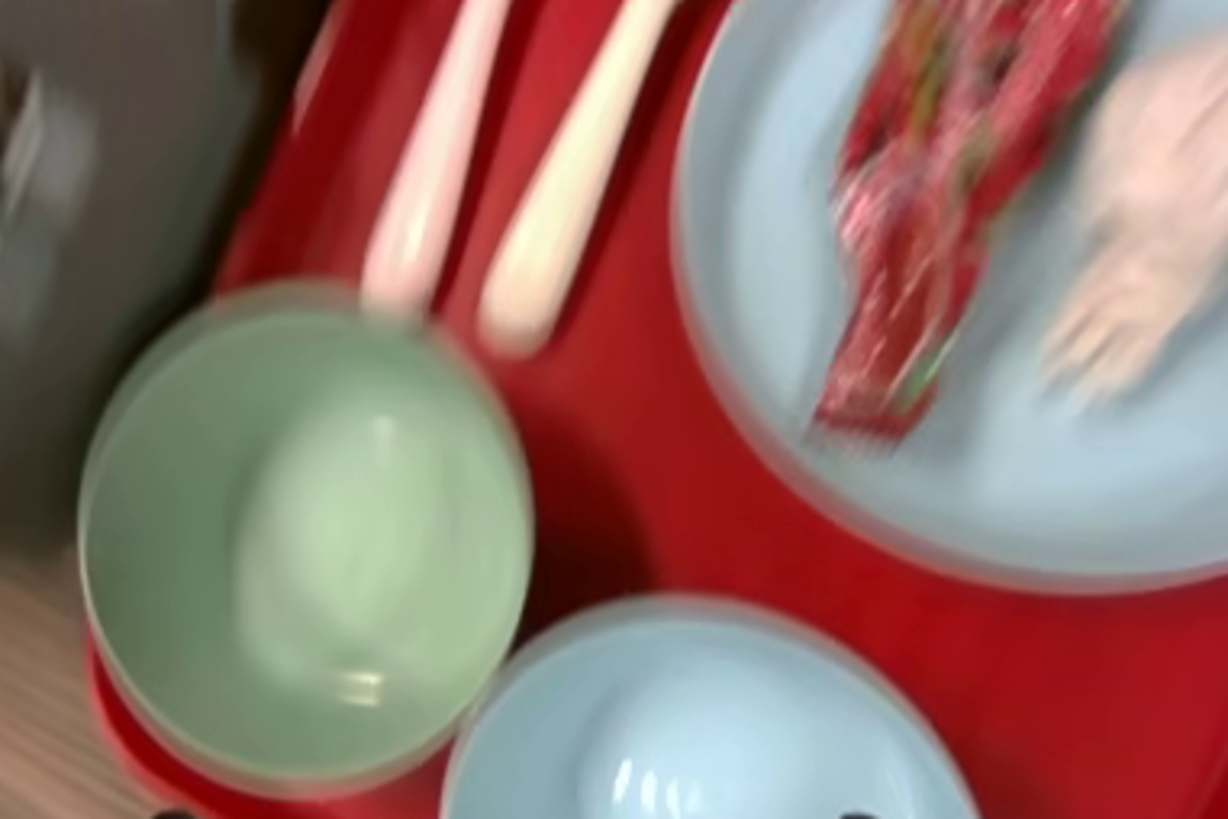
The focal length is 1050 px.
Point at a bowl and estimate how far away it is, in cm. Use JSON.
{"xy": [307, 498], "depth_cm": 30.1}
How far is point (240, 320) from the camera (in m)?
0.263
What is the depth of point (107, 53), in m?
0.259
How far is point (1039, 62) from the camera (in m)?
0.252
